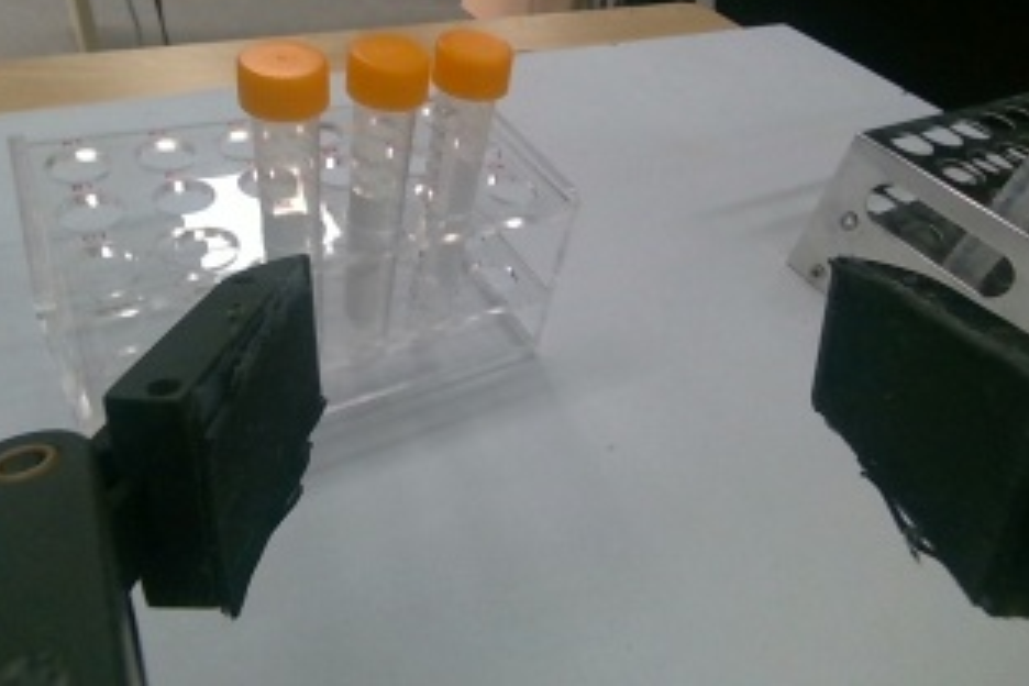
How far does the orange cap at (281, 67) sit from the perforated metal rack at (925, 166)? 25.4 cm.
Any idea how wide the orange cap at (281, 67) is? 2.0 cm.
